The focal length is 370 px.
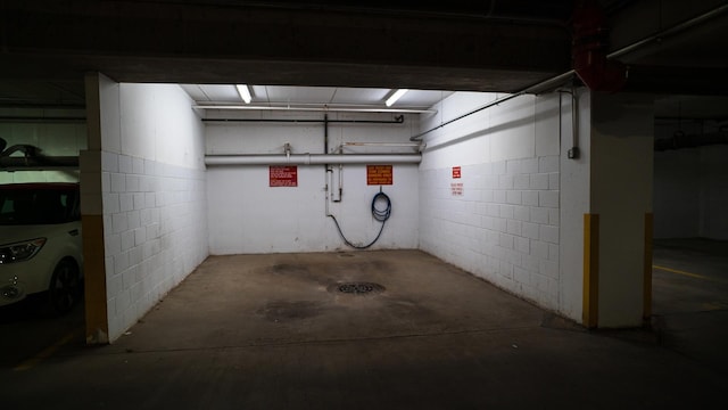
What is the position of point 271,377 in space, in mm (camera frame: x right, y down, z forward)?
(-731, 1359, 2936)

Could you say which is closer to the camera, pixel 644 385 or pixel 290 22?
pixel 644 385

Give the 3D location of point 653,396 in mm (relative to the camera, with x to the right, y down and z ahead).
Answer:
(2044, 1353, 2627)

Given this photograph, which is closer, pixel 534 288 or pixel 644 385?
pixel 644 385

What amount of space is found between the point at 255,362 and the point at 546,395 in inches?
90.6

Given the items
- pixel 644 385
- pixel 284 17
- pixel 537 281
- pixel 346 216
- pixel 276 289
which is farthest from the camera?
pixel 346 216

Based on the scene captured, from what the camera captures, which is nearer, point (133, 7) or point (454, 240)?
point (133, 7)

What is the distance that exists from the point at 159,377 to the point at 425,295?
134 inches

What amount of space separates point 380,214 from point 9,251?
6.56 m

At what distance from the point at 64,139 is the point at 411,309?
23.8 ft

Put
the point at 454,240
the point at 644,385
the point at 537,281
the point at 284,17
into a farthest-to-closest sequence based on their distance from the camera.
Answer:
1. the point at 454,240
2. the point at 537,281
3. the point at 284,17
4. the point at 644,385

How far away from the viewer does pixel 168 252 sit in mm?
5523

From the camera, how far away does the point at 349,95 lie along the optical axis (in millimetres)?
7191

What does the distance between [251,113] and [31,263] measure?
17.7 feet

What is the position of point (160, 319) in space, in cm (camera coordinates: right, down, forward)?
(-237, 133, 434)

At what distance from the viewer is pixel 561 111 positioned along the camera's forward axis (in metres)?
4.21

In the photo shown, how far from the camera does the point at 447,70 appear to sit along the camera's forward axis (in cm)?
362

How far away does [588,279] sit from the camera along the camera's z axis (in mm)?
3855

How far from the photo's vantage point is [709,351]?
3.38 meters

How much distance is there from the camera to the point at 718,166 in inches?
399

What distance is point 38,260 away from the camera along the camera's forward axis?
400cm

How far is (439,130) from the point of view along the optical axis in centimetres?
782

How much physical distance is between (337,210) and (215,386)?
6188 millimetres
